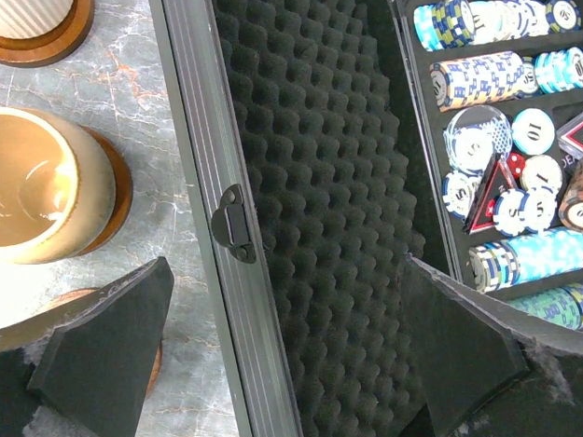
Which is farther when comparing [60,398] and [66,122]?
[66,122]

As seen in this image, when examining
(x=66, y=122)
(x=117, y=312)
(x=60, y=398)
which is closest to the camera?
(x=60, y=398)

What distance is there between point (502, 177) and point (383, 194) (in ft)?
0.355

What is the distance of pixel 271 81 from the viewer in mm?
231

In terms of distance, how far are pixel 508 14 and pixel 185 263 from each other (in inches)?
13.97

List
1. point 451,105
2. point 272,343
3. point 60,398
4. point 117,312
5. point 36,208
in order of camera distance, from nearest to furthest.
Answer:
point 60,398, point 117,312, point 272,343, point 36,208, point 451,105

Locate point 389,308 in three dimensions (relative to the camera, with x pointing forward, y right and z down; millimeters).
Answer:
(281, 68, 63)

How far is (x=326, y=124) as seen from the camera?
0.267 meters

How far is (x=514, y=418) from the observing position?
2.96 inches

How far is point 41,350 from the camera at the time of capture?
0.070m

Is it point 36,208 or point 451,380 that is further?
point 36,208

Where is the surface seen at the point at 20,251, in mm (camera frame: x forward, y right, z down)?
(233, -159, 19)

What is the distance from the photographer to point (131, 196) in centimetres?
33.0

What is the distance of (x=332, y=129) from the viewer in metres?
0.270

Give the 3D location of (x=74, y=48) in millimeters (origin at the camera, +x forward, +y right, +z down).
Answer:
(330, -180, -140)

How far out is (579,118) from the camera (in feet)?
1.188

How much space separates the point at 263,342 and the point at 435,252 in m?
0.201

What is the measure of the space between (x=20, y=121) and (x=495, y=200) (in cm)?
34.5

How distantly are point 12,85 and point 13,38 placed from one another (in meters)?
0.036

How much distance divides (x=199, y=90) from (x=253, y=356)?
11.9cm

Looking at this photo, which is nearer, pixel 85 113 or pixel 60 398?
pixel 60 398

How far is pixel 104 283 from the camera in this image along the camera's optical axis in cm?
32.9

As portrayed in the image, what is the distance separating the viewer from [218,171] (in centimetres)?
17.5
